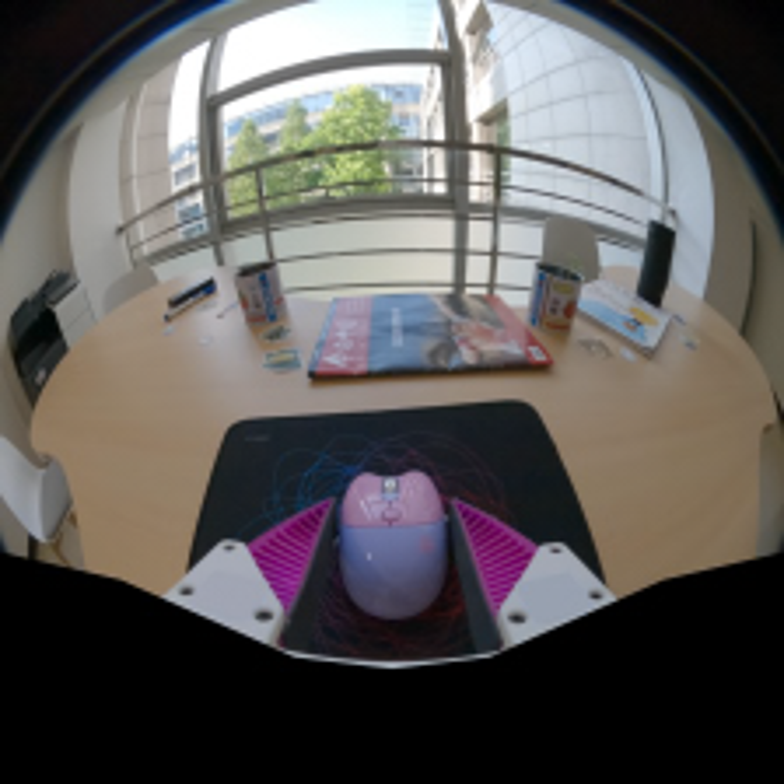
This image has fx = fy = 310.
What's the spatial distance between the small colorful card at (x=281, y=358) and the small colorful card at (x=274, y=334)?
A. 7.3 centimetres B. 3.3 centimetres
A
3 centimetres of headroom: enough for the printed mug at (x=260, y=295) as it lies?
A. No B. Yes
A
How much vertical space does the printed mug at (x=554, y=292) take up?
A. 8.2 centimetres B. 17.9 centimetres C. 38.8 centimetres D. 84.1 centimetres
A
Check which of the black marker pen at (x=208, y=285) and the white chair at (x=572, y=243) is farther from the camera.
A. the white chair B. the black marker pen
A
